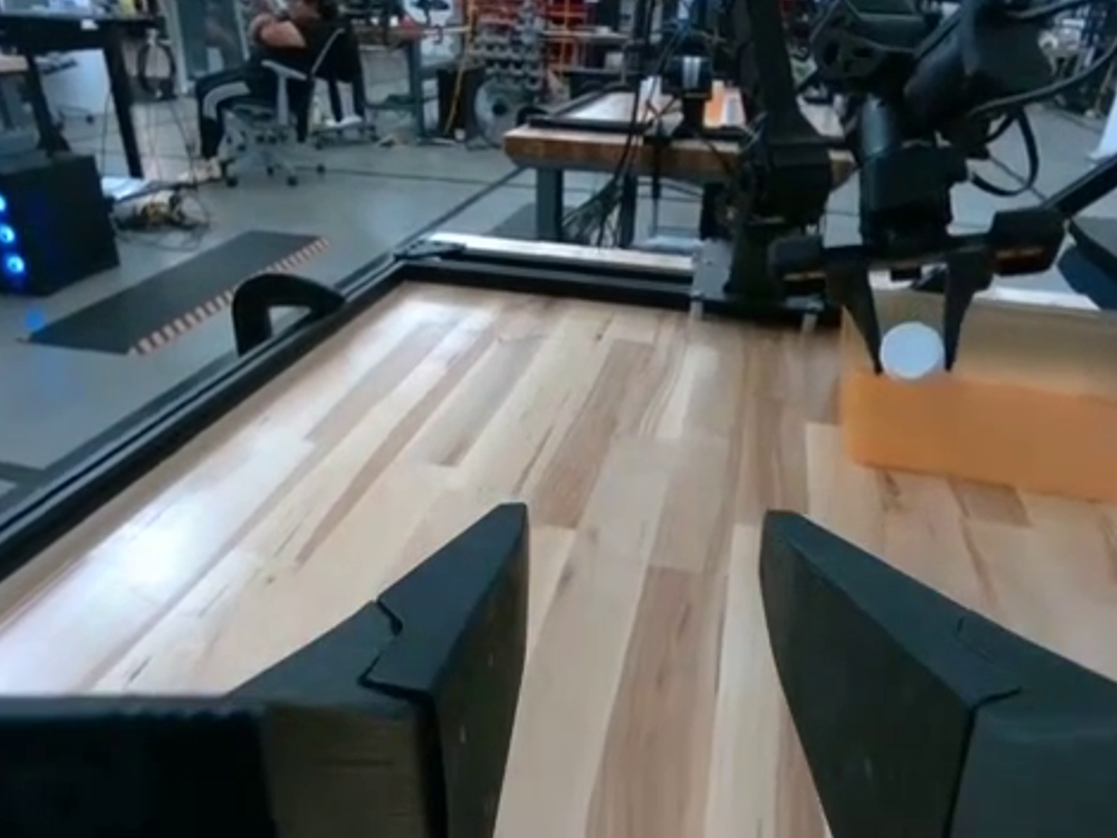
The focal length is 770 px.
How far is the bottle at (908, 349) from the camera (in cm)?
46.7
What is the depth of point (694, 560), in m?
0.424
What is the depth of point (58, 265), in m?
3.157
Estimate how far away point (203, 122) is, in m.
4.603
